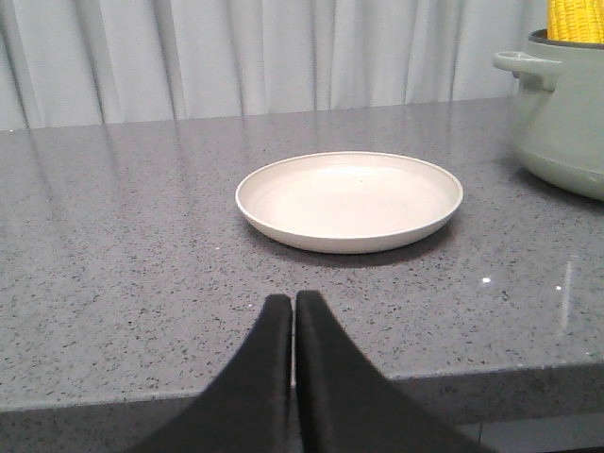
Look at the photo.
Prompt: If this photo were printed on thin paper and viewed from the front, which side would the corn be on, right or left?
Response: Right.

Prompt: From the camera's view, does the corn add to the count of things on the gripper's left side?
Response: No.

